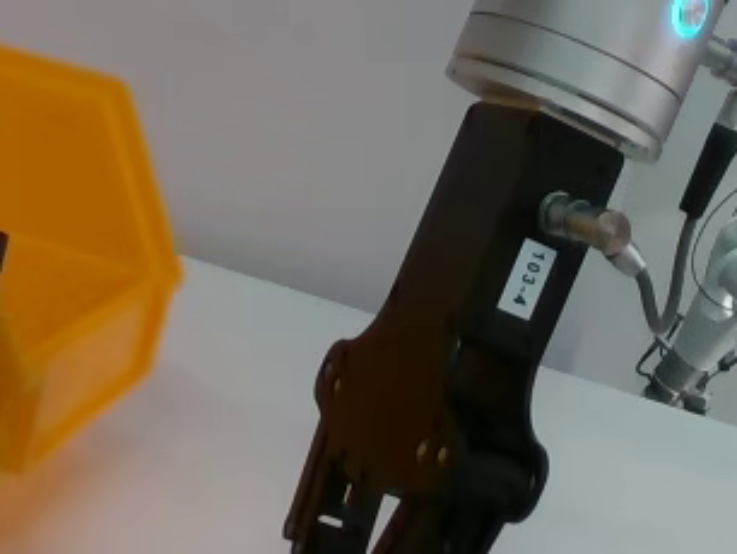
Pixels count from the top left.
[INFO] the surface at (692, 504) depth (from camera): 60.1cm
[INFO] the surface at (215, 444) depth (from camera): 53.6cm
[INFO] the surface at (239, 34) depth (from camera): 78.5cm
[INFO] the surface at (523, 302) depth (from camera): 33.1cm
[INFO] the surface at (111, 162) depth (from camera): 49.6cm
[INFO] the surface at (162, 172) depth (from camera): 80.6cm
